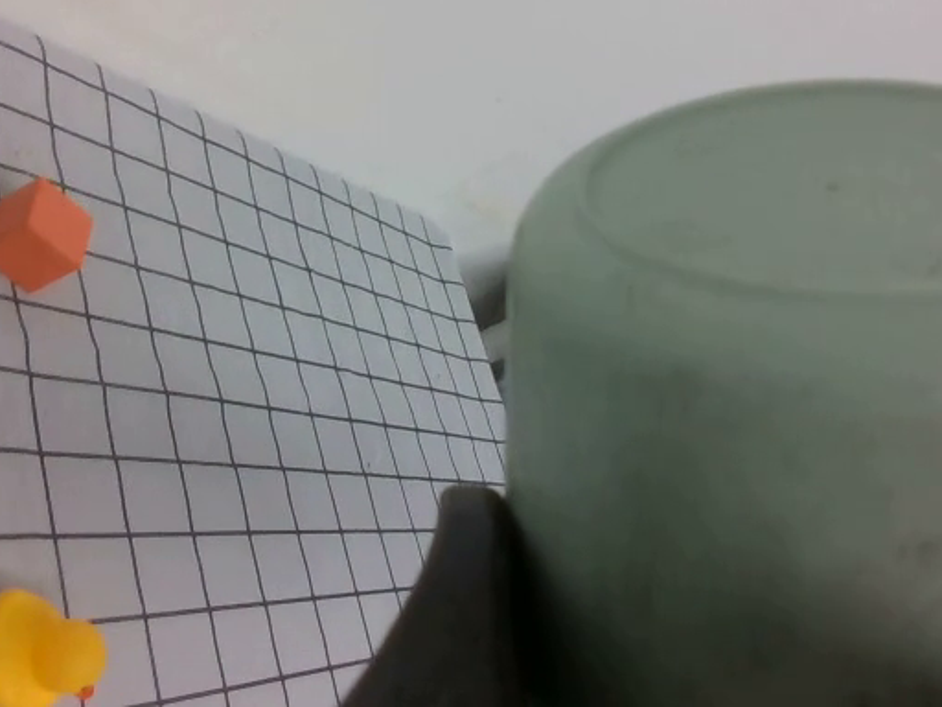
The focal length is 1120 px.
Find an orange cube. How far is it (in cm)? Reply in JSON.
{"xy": [34, 231], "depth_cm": 42.9}
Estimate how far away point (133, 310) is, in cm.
50.0
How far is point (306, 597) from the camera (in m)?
0.522
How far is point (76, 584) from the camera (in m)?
0.413
